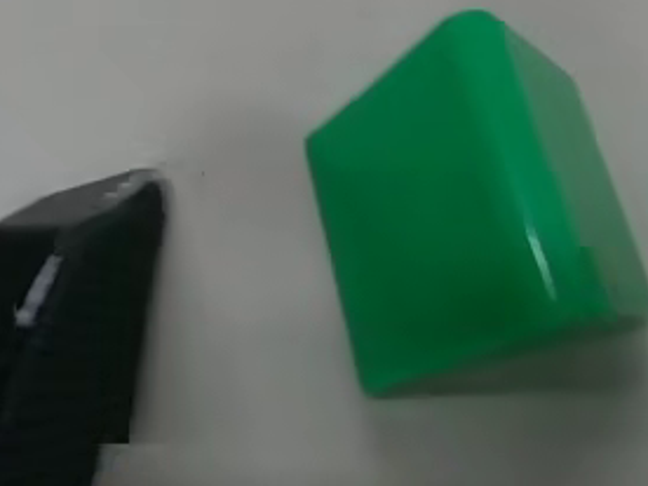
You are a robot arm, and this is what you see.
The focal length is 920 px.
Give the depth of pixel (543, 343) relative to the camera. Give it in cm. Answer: About 7.9 centimetres.
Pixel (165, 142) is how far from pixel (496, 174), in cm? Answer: I'd say 4.4 centimetres.
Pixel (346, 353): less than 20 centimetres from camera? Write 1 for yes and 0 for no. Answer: 1
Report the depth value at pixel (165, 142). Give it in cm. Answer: It's roughly 10.7 centimetres from the lens.
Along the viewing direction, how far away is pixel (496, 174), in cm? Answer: That's 8.0 centimetres.
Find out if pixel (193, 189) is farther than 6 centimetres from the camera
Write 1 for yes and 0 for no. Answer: 1
